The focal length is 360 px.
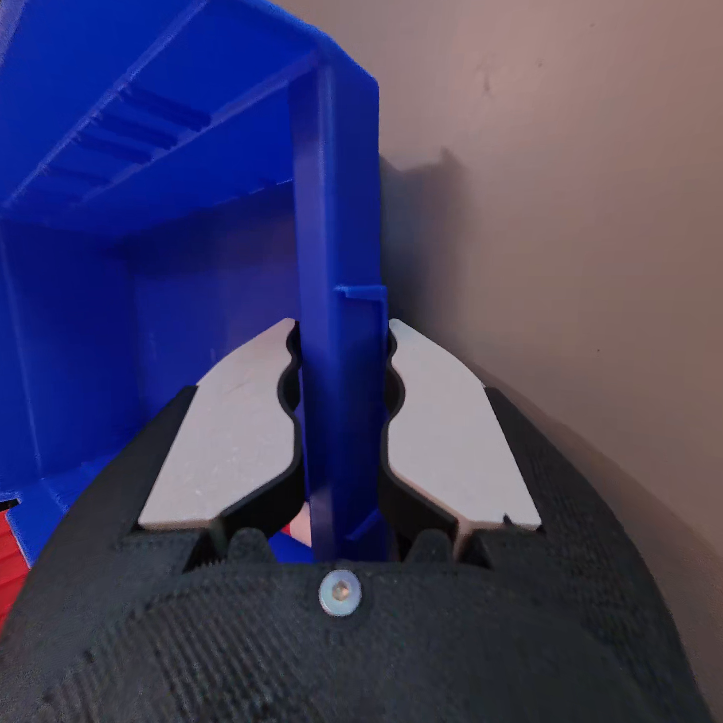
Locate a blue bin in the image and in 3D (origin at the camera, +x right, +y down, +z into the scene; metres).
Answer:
(148,153), at (-0.091, -0.089, 0.144)

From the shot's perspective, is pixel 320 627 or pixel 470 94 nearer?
pixel 320 627

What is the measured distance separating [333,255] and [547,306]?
2.70 inches

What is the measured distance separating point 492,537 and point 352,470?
0.059 meters

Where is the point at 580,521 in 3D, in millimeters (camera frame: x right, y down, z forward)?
(38, 28, 67)

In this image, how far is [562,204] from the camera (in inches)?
4.19

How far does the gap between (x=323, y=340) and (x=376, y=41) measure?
11.9 cm

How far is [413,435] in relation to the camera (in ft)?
0.267

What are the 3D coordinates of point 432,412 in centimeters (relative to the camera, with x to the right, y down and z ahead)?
(1.7, 1.2, 8.8)

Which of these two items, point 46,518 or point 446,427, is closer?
point 446,427

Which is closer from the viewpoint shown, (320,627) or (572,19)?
(320,627)

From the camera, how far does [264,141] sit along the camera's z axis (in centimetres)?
12.8

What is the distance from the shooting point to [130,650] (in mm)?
44

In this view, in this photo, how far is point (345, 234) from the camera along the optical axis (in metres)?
0.100

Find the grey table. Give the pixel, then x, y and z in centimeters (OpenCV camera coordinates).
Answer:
[585, 153], at (6.2, -5.9, 10.1)

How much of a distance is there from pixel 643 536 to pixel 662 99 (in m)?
0.117

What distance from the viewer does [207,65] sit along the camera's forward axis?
92 millimetres

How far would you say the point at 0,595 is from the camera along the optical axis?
0.392 metres

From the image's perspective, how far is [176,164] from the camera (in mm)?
151
